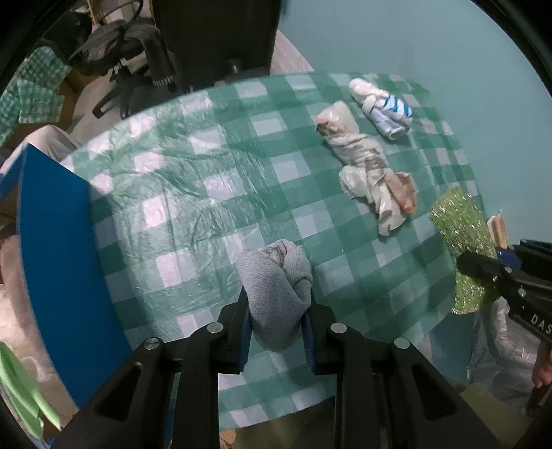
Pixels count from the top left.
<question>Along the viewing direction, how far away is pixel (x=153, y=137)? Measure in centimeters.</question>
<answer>roughly 19.5cm</answer>
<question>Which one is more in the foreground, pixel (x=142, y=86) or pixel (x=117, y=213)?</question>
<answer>pixel (x=117, y=213)</answer>
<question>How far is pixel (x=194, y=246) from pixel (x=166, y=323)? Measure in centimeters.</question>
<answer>roughly 8.1cm</answer>
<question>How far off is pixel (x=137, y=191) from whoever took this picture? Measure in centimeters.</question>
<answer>roughly 18.5cm</answer>
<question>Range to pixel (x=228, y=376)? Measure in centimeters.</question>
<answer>roughly 16.9cm</answer>
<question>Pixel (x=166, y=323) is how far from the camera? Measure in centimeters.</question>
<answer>roughly 17.1cm</answer>
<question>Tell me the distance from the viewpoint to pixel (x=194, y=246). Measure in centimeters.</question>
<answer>roughly 18.6cm</answer>
